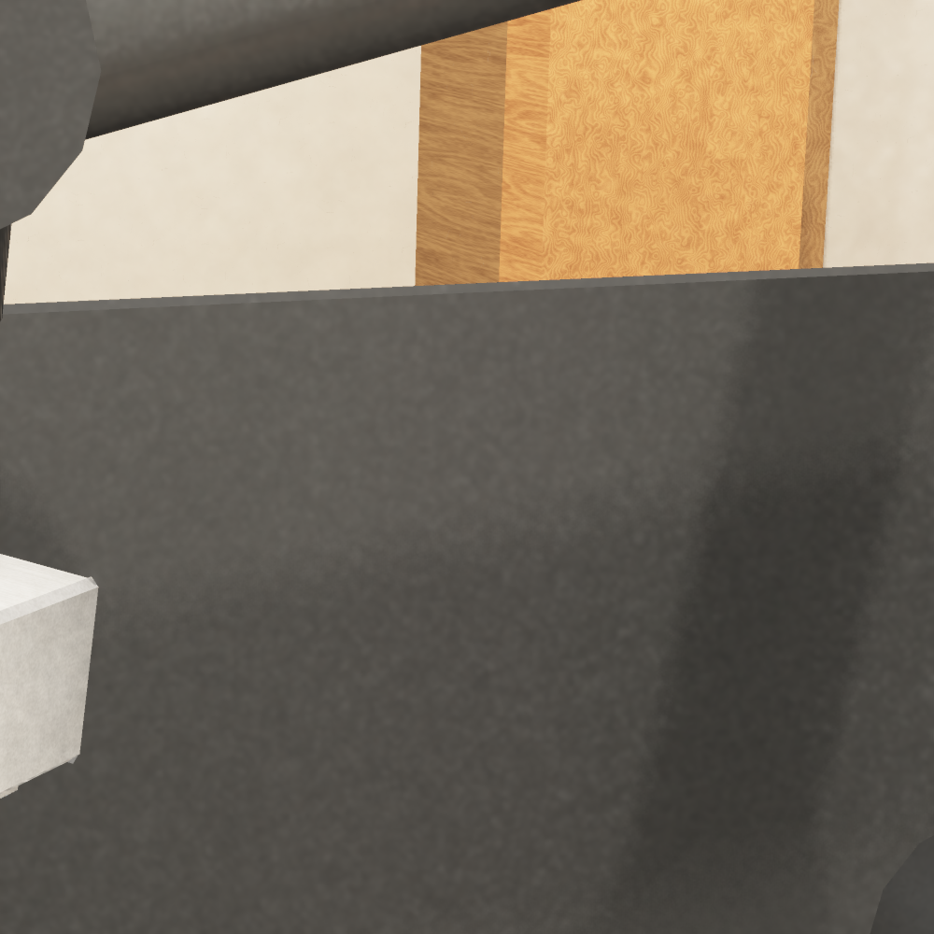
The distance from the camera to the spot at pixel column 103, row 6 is 68.9 cm.
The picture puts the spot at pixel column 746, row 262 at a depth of 250.0 cm.
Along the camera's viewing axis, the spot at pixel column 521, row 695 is 104.8 cm out.
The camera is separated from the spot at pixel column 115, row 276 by 370.8 cm.
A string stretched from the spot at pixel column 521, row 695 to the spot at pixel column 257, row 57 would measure 39.6 cm.
